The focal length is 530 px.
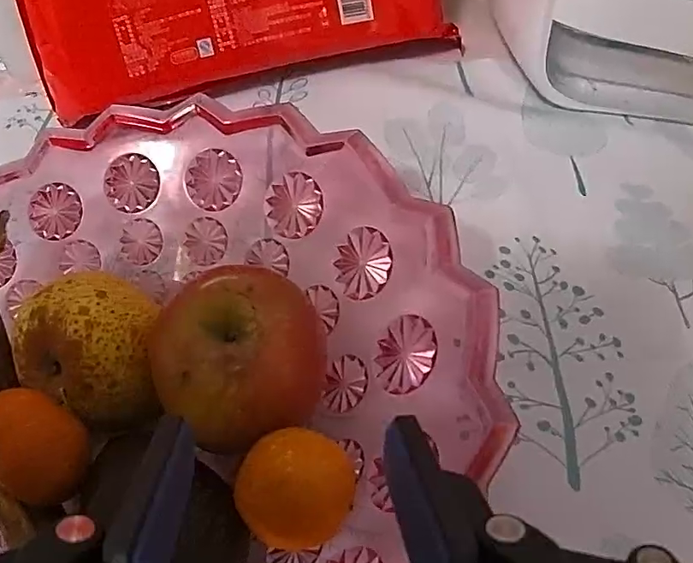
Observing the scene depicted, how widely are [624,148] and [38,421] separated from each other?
35.7 centimetres

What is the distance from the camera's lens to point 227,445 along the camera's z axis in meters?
0.16

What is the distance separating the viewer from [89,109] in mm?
305

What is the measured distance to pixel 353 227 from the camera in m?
0.21

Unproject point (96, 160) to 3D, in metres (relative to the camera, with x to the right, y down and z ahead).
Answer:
(-0.123, -0.061, 0.233)

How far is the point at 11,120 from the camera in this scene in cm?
34.9

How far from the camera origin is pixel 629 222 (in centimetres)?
27.5

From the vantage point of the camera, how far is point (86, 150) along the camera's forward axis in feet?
0.75

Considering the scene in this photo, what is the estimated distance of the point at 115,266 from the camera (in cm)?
24.2

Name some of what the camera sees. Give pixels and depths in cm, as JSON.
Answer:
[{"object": "pink fruit tray", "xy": [131, 208], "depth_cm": 24.2}]

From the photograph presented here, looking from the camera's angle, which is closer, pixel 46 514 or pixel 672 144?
pixel 46 514

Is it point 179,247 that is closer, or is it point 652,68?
point 179,247

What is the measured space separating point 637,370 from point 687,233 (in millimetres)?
107

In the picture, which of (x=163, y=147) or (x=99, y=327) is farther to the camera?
(x=163, y=147)

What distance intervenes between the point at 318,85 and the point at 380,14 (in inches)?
2.60

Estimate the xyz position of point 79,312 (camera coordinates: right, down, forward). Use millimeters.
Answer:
(-99, 12, 177)

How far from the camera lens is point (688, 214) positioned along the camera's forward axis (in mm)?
277

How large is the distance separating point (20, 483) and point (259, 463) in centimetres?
8.4
